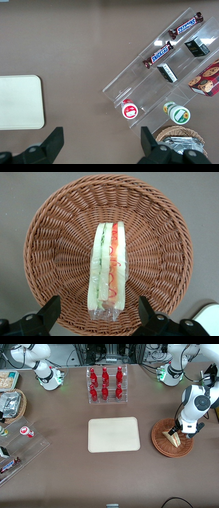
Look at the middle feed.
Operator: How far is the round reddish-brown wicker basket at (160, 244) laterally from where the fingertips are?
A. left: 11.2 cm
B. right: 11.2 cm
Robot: B. right: 11.2 cm
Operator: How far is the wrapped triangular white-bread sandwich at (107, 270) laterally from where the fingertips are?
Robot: right: 0.9 cm
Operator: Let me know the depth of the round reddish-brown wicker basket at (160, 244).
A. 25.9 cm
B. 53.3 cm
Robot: A. 25.9 cm
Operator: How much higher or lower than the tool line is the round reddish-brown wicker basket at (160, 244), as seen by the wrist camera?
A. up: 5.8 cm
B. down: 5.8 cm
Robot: A. up: 5.8 cm
